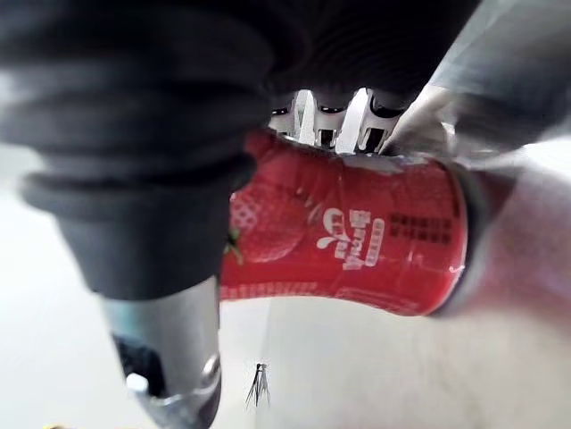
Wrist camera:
If I'm looking through this camera, how far away is pixel x=480, y=319? Roughly is fine.
approximately 0.08 m
Who is nearer to the camera, pixel x=454, y=251 or pixel x=117, y=77?
pixel x=117, y=77
Are the camera and pixel x=448, y=301 separated by more than 0.04 m? (yes/no)
yes
camera to pixel x=474, y=301 distance pls
Roughly is fine.
approximately 0.09 m
